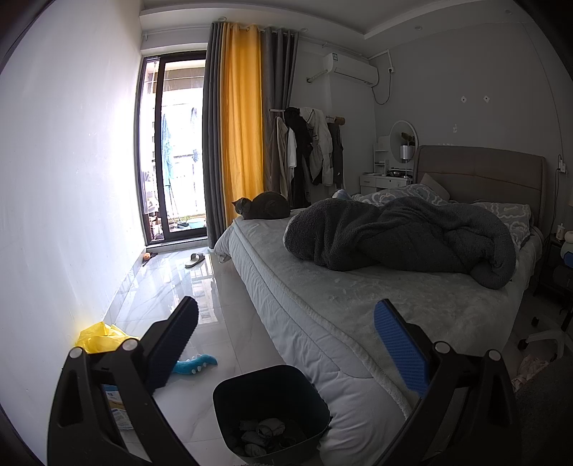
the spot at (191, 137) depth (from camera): 210 centimeters
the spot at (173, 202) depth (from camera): 225 centimeters
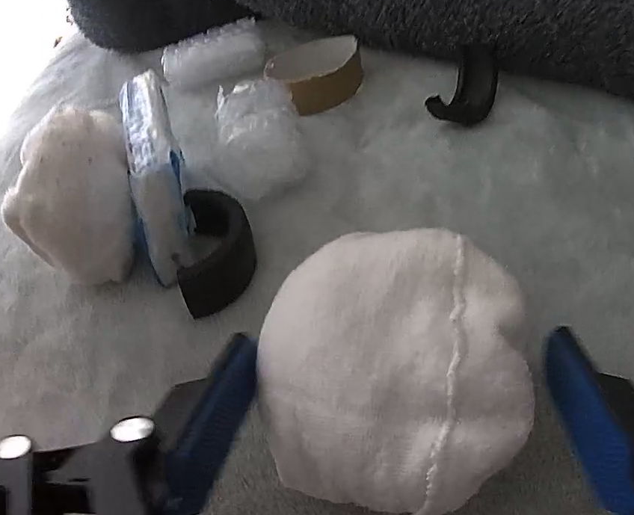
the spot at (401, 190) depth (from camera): 18 centimeters
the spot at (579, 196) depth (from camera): 15 centimeters
